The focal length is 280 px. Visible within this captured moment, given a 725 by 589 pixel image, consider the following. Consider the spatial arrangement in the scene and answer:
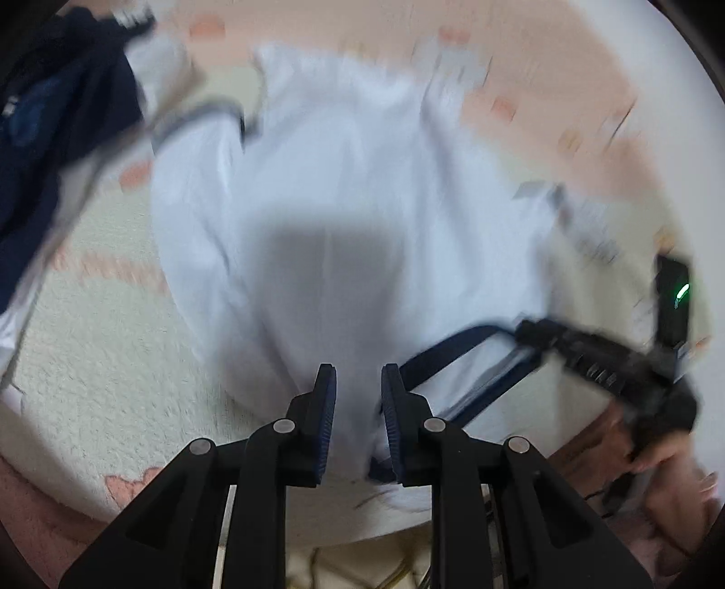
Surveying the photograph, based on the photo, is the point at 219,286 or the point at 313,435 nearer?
the point at 313,435

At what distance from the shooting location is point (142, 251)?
0.160m

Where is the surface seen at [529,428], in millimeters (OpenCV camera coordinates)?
(167, 123, 217)

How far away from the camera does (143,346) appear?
0.468 feet

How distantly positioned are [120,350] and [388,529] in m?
0.225

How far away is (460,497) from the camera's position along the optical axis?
48 millimetres

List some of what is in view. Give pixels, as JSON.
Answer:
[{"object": "white T-shirt", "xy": [345, 190]}, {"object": "navy collar", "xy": [444, 354]}, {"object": "crumpled navy garment", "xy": [50, 136]}]

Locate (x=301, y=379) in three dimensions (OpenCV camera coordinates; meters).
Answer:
(-0.036, 0.048, 0.168)

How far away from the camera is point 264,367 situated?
16.6cm

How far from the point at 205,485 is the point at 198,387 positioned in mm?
115

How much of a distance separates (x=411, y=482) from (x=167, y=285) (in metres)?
0.186

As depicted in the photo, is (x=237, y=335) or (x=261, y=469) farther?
(x=237, y=335)

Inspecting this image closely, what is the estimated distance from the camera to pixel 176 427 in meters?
0.135

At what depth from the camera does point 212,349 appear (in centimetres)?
16.0

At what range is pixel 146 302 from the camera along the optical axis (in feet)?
0.498

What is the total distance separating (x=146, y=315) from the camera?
0.149 metres

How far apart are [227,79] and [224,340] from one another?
13.39 inches
